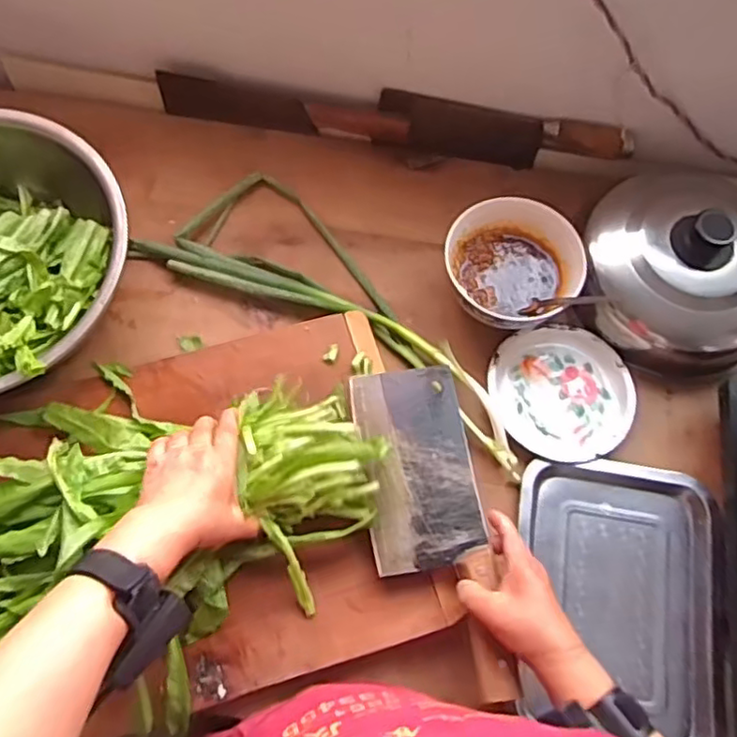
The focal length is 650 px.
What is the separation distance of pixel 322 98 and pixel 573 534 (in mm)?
528

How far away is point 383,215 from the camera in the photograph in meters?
0.742

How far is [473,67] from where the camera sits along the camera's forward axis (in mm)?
797

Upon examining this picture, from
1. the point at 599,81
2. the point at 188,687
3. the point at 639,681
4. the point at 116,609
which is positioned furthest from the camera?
the point at 599,81

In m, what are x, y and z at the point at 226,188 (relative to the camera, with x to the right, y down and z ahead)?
(-0.167, -0.212, 0.761)

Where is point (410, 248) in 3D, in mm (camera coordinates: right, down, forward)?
(46, -133, 727)

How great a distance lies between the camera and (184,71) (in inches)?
28.42

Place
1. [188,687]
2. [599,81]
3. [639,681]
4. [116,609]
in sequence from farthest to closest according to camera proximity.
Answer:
[599,81]
[639,681]
[188,687]
[116,609]

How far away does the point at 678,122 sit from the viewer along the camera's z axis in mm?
683

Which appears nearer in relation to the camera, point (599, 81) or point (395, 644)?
point (395, 644)

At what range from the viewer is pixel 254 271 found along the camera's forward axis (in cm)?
68.8

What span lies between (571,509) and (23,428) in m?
0.529

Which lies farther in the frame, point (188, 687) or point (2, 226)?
point (2, 226)

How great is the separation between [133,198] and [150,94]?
15.6 cm

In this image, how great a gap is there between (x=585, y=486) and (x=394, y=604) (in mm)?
227

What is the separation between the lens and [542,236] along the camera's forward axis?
69.2cm

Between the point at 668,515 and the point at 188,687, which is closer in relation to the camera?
the point at 188,687

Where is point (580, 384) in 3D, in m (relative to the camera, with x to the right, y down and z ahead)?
(0.219, 0.017, 0.676)

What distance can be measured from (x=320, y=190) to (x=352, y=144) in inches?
2.85

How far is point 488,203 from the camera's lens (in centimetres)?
69.8

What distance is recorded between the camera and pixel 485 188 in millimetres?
746

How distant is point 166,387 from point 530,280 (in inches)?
14.93

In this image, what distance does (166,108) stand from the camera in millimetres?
768
